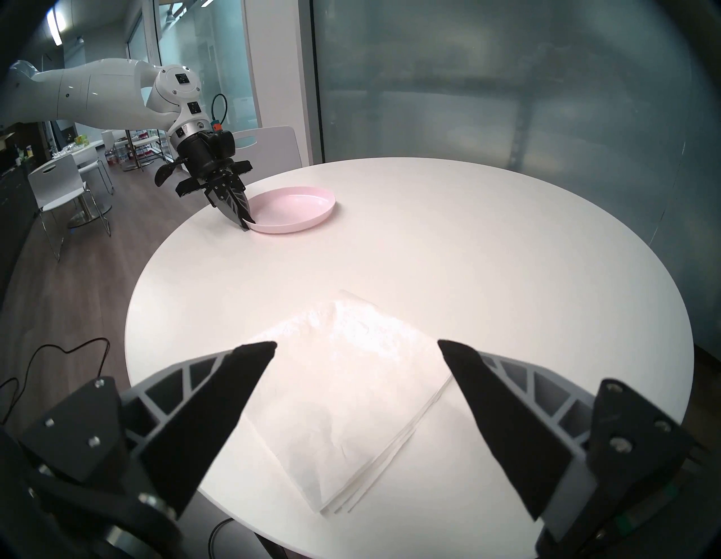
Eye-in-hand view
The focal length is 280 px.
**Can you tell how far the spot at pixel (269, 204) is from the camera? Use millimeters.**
The depth is 572 mm.

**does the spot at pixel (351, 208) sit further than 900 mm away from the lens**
No

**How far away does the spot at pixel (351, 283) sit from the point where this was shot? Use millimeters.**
Depth: 357 mm.

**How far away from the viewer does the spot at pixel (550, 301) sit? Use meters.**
0.314 m from the camera.

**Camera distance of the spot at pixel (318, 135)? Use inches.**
The spot at pixel (318, 135) sits about 52.5 in away.

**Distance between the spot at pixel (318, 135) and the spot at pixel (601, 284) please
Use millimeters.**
They're about 1333 mm apart.

